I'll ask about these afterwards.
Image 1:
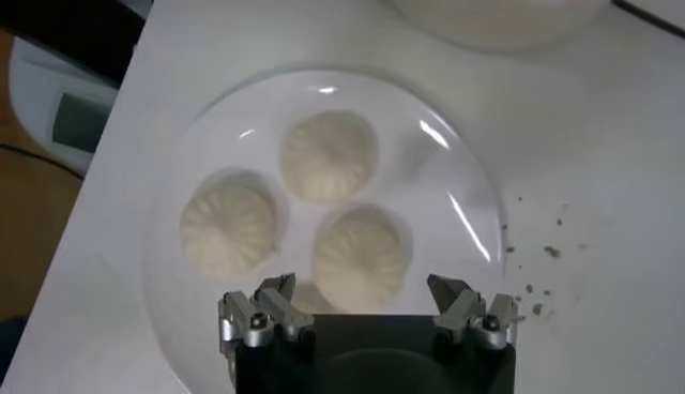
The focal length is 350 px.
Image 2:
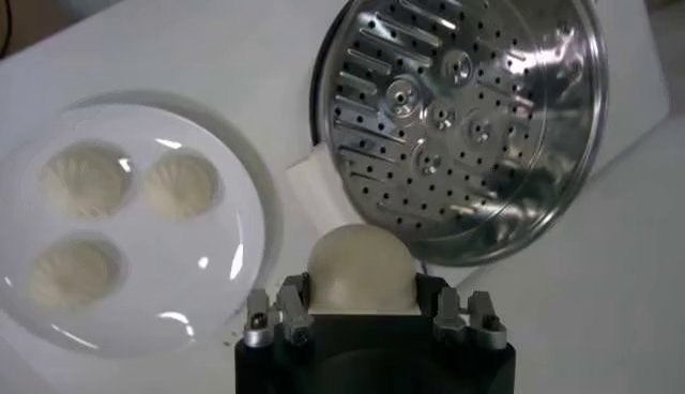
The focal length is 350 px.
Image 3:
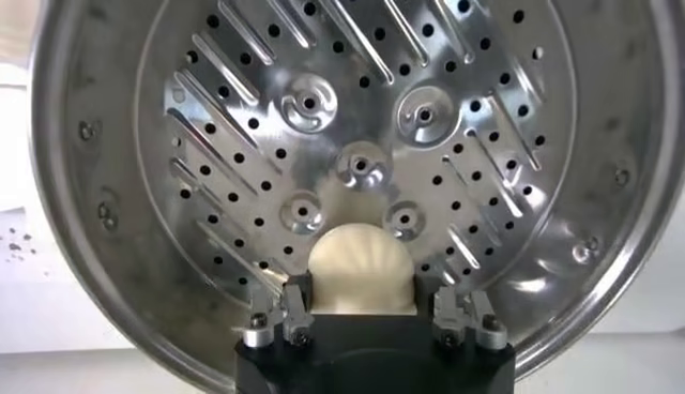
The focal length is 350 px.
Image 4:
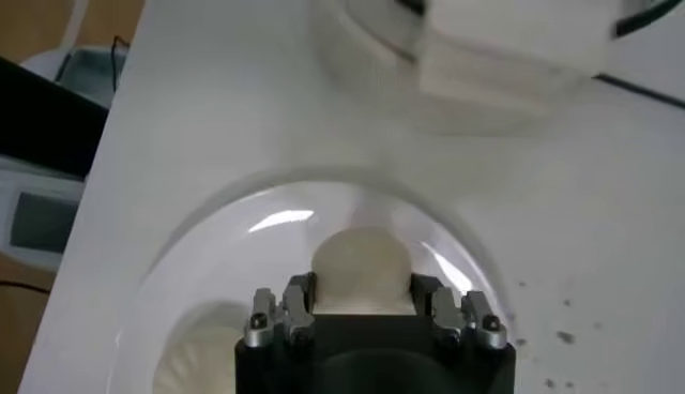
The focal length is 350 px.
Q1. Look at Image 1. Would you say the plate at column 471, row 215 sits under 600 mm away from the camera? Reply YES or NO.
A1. YES

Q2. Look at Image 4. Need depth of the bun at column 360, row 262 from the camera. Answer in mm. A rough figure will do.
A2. 225 mm

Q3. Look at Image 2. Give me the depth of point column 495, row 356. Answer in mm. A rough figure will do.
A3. 141 mm

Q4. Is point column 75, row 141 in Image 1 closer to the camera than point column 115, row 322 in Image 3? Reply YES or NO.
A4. NO

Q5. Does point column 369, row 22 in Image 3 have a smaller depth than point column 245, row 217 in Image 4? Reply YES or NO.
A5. YES

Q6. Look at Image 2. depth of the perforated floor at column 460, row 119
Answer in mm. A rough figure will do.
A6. 396 mm

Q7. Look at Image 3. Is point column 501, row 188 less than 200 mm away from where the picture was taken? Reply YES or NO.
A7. NO

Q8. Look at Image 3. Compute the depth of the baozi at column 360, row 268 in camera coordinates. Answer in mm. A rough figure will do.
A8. 215 mm

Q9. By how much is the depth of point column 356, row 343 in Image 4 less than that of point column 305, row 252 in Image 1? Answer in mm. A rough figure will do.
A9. 182 mm

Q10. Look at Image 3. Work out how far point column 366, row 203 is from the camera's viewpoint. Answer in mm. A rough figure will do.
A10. 244 mm

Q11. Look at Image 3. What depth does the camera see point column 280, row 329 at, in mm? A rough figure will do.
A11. 149 mm

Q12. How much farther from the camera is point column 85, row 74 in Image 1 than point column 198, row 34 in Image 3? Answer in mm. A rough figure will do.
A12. 640 mm

